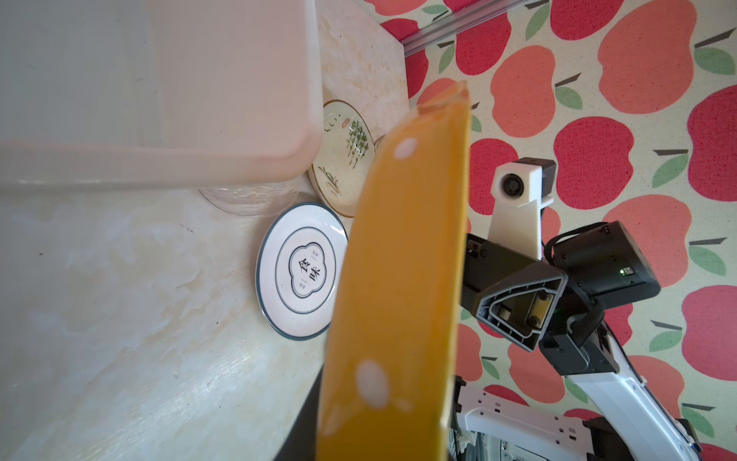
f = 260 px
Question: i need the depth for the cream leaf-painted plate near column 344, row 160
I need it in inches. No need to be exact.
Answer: That's 18 in.

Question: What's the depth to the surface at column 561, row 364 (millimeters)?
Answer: Around 293 mm.

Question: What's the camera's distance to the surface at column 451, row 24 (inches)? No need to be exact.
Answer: Maybe 26 in.

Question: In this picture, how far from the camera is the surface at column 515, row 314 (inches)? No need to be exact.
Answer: Around 8 in.

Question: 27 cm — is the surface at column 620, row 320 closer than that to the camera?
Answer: No

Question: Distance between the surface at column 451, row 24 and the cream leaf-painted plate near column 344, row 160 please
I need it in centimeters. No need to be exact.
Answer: Straight line: 49 cm.

